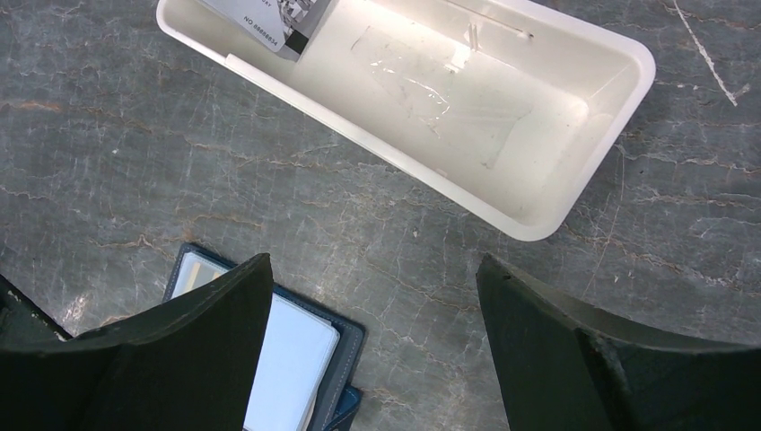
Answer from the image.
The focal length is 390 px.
**Question:** How far is the long white plastic tray at (x=487, y=90) from me, looking through this camera, in cm?
**Answer:** About 23.8 centimeters

**Question:** Is the gripper to the left of the long white plastic tray at (x=487, y=90) in the image? Write 1 for yes and 0 for no.
**Answer:** 1

**Question:** sideways move needed to align with the wallet at (x=339, y=397), in cm?
**Answer:** 2.4 centimeters to the left

